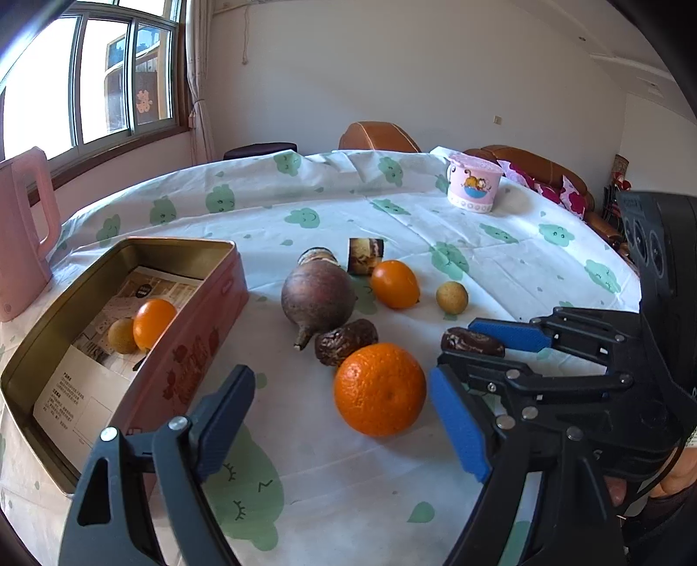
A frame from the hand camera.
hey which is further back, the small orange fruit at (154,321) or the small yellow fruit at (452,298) The small yellow fruit is farther.
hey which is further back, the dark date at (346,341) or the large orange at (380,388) The dark date is farther.
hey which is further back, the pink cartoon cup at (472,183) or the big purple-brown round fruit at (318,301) The pink cartoon cup is farther.
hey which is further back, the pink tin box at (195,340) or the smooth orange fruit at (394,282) The smooth orange fruit is farther.
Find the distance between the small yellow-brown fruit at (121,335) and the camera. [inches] That's 5.5 in.
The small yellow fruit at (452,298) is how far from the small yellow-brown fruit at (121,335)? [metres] ~0.248 m
